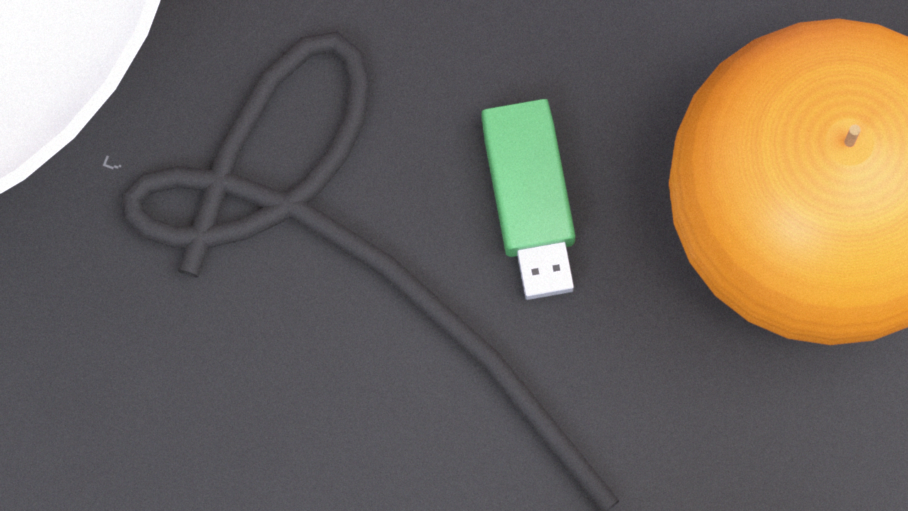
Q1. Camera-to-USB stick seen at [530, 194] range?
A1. 757 mm

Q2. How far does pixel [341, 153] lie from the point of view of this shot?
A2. 764 mm

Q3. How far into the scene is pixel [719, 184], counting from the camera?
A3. 705 mm

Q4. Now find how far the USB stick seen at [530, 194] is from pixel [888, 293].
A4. 100 mm

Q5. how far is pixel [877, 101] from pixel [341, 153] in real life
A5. 142 mm

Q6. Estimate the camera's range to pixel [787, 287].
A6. 704 mm

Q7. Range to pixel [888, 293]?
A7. 704 mm

